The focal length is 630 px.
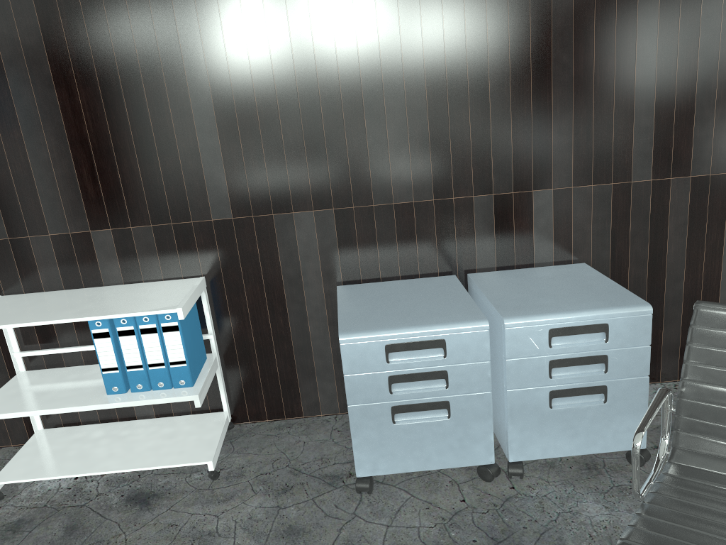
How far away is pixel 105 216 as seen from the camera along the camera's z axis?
2361mm

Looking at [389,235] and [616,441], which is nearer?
[616,441]

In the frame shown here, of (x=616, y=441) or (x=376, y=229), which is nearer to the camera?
(x=616, y=441)

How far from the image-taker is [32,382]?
7.86 ft

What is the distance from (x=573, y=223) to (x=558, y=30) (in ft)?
2.34

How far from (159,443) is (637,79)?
2.26 metres

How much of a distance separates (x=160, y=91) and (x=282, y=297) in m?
0.88

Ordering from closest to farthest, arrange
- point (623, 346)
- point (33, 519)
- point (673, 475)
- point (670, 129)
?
point (673, 475) → point (623, 346) → point (33, 519) → point (670, 129)

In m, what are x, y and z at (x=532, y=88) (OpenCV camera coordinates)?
(0.62, -0.67, 2.31)

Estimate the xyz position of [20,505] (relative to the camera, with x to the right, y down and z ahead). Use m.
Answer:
(-1.22, 0.83, 2.25)

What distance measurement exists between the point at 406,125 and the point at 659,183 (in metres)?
1.01

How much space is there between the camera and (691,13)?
226 centimetres

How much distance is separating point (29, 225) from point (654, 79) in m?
2.38

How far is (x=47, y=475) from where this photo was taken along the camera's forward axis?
7.45ft

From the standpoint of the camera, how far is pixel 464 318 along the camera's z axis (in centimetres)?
199

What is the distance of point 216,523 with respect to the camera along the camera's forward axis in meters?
2.06

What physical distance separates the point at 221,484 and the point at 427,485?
2.43 ft

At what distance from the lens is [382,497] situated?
2.12 metres

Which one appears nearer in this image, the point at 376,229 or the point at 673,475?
the point at 673,475

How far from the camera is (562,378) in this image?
2.02 meters

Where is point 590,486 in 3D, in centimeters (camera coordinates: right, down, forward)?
(75, 71, 208)

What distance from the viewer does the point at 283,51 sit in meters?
2.23

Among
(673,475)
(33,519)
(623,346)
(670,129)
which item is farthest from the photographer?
(670,129)
